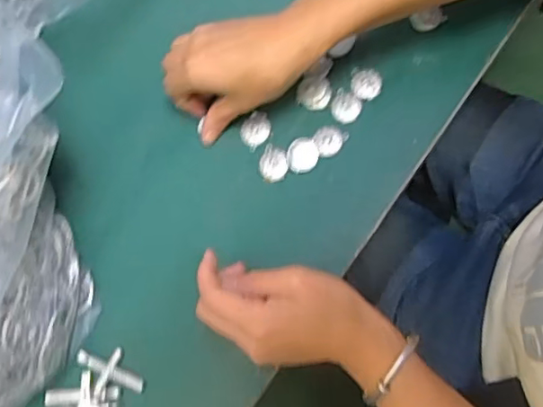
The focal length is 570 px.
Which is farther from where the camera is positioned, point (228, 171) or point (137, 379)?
point (228, 171)

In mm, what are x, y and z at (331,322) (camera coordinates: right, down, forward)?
(39, 77, 364)

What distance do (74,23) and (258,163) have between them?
0.671ft

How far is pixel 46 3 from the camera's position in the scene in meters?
0.509

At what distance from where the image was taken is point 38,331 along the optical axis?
1.259 ft

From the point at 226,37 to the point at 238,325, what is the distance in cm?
20.3

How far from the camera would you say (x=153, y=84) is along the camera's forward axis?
1.614 ft

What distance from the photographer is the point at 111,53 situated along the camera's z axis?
19.56 inches

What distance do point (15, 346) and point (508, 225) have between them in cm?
40.8

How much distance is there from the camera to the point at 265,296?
37.1cm

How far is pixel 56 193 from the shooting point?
452mm

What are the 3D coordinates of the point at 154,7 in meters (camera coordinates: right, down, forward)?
(-0.100, -0.168, 0.509)

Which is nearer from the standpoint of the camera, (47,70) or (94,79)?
(47,70)

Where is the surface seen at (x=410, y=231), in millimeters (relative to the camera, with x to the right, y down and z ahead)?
(139, 28, 563)

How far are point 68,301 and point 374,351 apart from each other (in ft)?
0.725

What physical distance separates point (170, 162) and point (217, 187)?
45 millimetres

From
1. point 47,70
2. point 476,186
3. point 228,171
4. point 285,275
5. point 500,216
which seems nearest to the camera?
point 47,70

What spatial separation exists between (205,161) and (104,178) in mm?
80

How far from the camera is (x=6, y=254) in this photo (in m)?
0.385

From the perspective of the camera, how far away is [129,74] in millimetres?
493

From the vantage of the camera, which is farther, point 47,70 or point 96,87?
point 96,87

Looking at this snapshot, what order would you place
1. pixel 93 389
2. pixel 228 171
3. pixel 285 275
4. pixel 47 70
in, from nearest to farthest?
pixel 47 70 < pixel 285 275 < pixel 93 389 < pixel 228 171

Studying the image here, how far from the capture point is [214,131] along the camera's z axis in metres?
0.449
